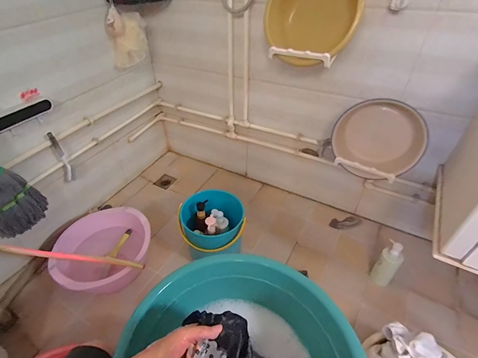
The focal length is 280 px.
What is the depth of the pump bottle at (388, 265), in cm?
106.6
